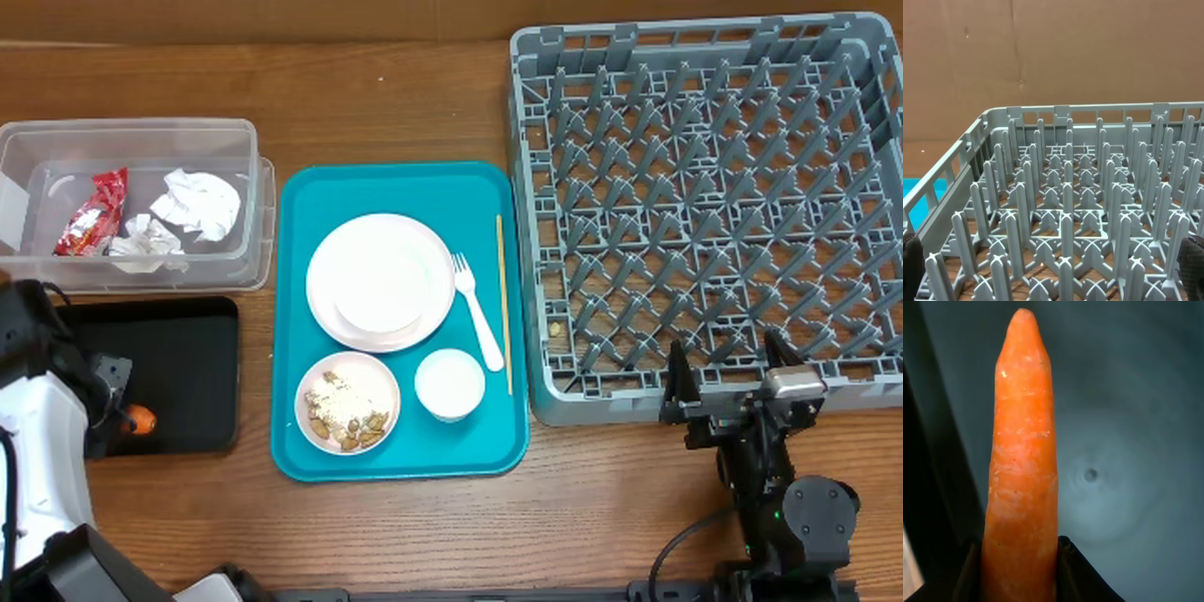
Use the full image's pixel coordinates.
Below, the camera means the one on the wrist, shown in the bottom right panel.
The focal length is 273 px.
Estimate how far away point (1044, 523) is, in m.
0.08
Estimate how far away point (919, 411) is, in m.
0.14
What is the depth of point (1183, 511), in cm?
16.4
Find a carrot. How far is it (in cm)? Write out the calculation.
Location: (1021, 451)
Edge pixels: (992, 455), (1056, 456)
Size in the image = sqrt((1056 - 992)^2 + (456 - 455)^2) = 64 px
True size: about 2.0 cm
Distance = focal length * true size / size in the image = 273 * 2.0 / 64 = 8.5 cm
